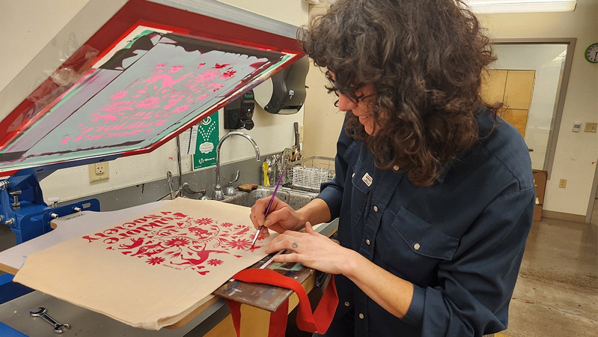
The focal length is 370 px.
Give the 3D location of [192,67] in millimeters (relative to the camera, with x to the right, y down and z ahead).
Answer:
(-213, -202, 735)

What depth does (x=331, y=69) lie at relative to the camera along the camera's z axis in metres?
0.68

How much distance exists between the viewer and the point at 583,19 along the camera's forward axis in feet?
12.5

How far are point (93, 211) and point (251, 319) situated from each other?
22.3 inches

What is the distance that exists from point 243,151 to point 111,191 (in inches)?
36.4

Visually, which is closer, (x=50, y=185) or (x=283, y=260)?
(x=283, y=260)

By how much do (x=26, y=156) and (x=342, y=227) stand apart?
0.78 m

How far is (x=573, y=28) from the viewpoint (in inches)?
152

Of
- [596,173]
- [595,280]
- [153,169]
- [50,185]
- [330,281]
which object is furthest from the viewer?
[596,173]

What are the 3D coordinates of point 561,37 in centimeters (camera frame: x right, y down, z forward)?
(279, -139, 389)

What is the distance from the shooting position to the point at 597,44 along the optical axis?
150 inches

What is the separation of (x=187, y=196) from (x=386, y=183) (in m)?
1.13

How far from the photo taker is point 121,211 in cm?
105

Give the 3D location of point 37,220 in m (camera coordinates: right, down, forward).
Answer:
(-0.62, 0.12, 0.86)

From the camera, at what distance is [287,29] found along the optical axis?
76 cm

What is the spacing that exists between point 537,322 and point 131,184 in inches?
109

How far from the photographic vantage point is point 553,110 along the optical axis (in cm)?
420

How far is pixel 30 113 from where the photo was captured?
0.57 m

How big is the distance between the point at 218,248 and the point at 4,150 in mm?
454

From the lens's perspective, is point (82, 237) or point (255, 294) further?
point (82, 237)

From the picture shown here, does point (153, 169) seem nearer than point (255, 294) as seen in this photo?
No

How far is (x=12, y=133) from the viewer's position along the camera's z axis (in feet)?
2.00

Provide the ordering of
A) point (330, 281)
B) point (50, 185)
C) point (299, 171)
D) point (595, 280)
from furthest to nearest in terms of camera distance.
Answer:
point (595, 280)
point (299, 171)
point (50, 185)
point (330, 281)
